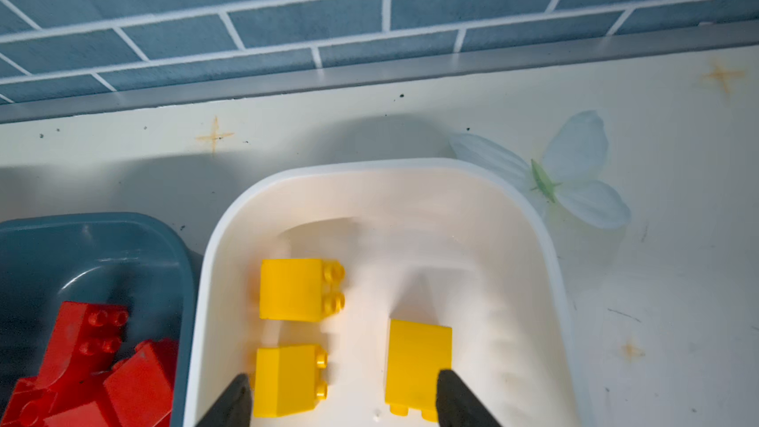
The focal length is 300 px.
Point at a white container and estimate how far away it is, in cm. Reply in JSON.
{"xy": [438, 240], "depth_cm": 20.0}
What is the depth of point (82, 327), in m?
0.18
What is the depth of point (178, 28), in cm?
24.3
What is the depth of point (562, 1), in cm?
22.8
